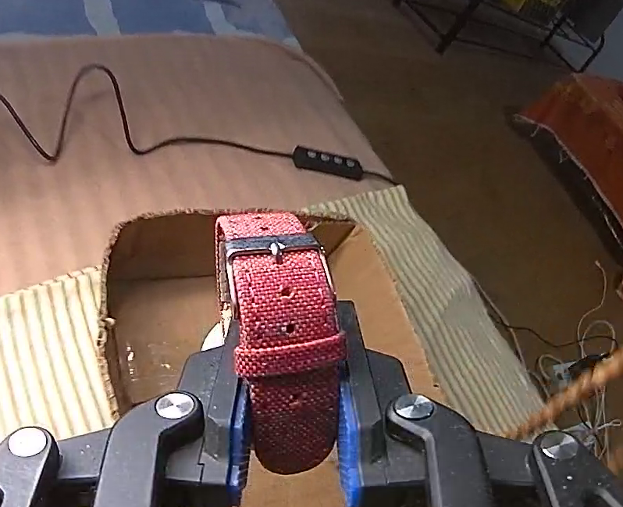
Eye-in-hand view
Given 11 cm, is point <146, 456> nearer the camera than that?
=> Yep.
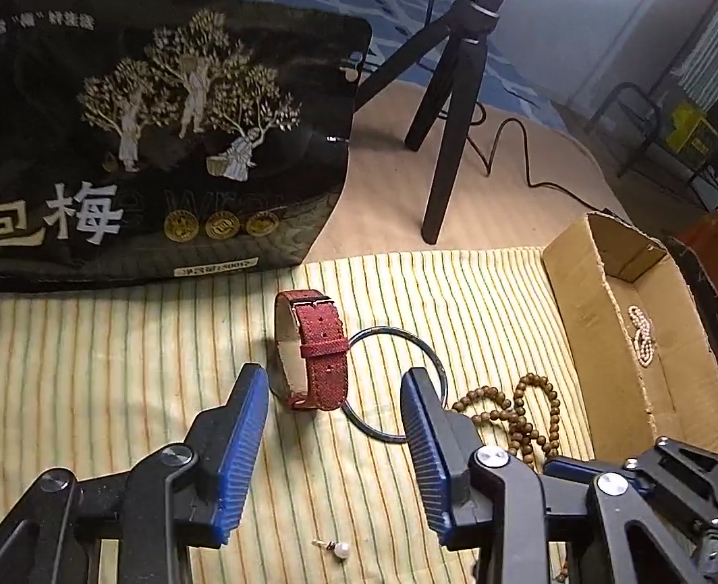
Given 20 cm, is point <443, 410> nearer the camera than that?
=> Yep.
